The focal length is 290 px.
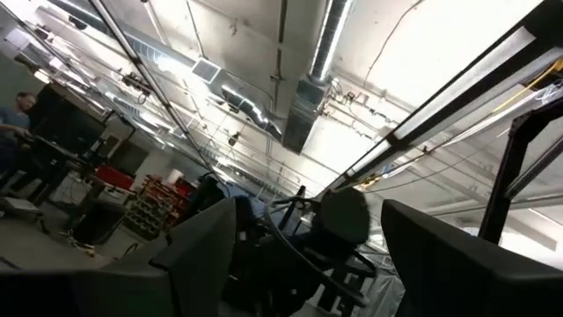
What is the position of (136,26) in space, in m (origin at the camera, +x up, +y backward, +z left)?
(1.815, -3.820, 1.993)

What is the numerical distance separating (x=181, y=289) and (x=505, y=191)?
82.5 centimetres

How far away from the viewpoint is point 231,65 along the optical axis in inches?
143.29

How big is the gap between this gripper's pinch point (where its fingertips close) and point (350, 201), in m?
0.246

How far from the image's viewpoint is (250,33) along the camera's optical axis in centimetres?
294.3

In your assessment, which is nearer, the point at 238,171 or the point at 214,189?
the point at 214,189

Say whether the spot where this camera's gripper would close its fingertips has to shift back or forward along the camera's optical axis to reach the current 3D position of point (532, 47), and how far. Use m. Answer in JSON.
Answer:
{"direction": "forward", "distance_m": 0.899}

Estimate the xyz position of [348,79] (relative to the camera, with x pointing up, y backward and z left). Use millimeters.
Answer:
(786, -2747, -625)

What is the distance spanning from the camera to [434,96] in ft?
5.047

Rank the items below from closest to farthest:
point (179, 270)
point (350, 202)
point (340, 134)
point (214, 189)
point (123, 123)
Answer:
point (179, 270) → point (350, 202) → point (214, 189) → point (340, 134) → point (123, 123)

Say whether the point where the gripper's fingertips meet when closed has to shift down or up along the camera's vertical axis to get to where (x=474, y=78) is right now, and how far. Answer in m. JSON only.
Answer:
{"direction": "up", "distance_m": 0.384}

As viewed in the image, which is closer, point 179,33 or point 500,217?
point 500,217

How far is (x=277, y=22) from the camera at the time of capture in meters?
2.627

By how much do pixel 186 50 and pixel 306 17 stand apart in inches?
80.88

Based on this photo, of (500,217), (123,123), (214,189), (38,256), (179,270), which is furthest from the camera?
(123,123)

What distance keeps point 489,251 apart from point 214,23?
136.37 inches

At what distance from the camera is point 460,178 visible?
3.247 meters

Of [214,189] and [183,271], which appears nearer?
[183,271]

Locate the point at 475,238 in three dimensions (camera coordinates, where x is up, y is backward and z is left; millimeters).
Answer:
(-20, -73, -49)

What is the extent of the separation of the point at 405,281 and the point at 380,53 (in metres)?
2.514

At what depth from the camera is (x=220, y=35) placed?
10.523ft

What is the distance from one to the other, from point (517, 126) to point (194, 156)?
190.91 inches

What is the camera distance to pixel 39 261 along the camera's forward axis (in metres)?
2.432

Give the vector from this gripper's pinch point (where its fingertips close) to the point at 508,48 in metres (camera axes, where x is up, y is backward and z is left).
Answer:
(0.446, -0.964, -0.846)

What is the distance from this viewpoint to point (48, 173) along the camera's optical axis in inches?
134.61

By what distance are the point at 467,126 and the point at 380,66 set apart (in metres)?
0.968

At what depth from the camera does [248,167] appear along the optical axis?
17.350ft
